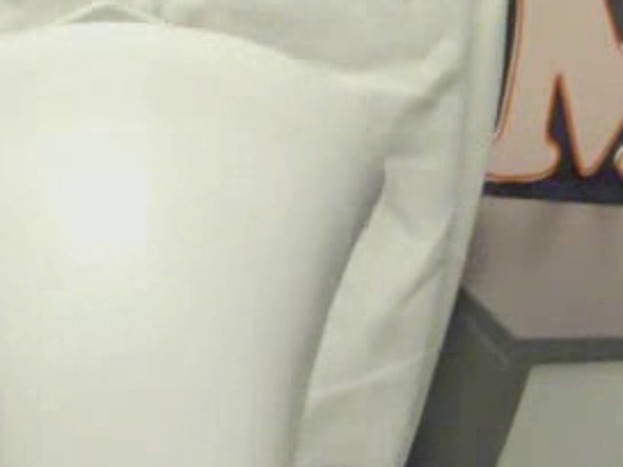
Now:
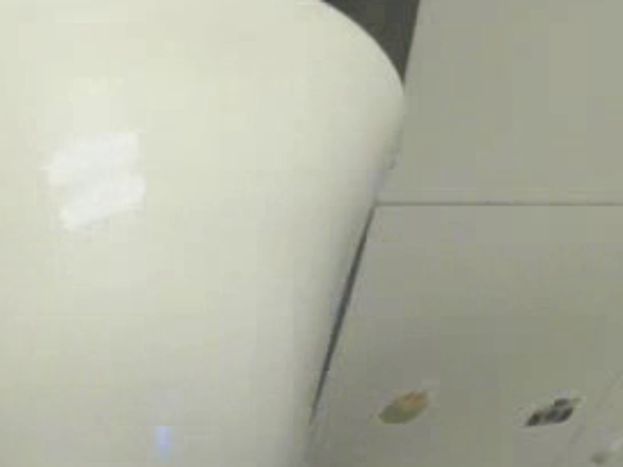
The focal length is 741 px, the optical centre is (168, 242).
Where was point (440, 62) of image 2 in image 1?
[535, 446]
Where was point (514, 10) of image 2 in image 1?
[593, 401]
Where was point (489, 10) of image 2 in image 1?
[573, 404]
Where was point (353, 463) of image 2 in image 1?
out of view
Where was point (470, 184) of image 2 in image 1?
out of view
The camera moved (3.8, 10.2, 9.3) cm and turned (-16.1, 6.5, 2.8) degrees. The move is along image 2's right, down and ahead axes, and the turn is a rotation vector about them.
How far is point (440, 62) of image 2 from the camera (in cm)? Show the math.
In image 1: (535, 446)
Lens distortion: too large to triangulate
Depth: about 30.2 cm
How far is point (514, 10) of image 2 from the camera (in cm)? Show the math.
In image 1: (593, 401)
Lens distortion: too large to triangulate
Depth: about 28.8 cm
